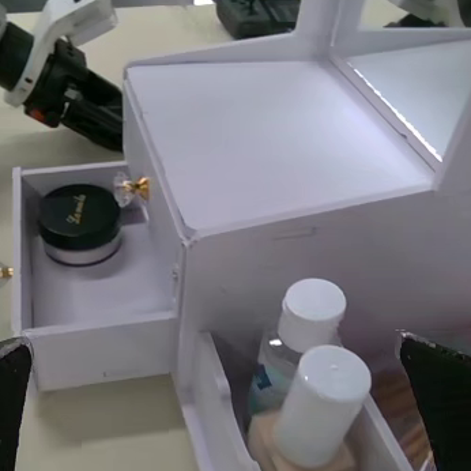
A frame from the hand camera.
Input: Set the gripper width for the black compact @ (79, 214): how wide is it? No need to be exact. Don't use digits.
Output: Fifty-one millimetres.
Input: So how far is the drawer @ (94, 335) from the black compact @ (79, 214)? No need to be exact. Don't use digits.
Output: One hundred four millimetres.
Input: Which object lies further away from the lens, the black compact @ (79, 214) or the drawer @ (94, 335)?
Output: The black compact.
